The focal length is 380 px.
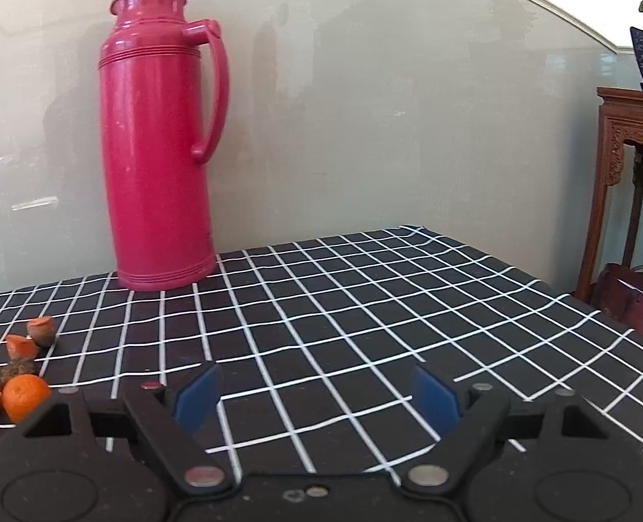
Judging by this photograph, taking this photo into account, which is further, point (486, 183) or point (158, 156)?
point (486, 183)

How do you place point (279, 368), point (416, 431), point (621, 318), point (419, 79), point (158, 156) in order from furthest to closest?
point (621, 318), point (419, 79), point (158, 156), point (279, 368), point (416, 431)

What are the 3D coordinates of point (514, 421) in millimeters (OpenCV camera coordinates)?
(48, 39, 79)

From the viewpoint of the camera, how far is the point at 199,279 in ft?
1.429

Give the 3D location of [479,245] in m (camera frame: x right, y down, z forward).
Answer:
(0.328, -0.035, 0.741)

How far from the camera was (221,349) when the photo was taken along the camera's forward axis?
297mm

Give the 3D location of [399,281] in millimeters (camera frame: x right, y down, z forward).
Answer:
(87, 23, 420)

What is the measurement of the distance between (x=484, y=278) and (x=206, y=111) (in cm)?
40.8

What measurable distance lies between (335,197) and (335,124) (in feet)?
0.383

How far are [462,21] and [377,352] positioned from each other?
644 mm

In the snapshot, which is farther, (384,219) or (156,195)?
(384,219)

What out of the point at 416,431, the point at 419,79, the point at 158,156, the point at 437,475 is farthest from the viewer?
the point at 419,79

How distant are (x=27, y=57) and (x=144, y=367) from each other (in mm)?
472

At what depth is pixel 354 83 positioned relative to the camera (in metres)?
0.549

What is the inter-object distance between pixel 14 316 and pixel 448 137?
727 mm

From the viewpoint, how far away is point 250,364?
277 millimetres

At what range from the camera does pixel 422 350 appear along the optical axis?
0.289 metres

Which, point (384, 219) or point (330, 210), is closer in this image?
point (330, 210)

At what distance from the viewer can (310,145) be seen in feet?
1.818

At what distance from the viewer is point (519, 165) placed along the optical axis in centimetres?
72.9

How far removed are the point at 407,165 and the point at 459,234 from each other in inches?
7.42

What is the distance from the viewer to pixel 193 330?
326mm

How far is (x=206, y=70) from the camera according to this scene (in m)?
0.440
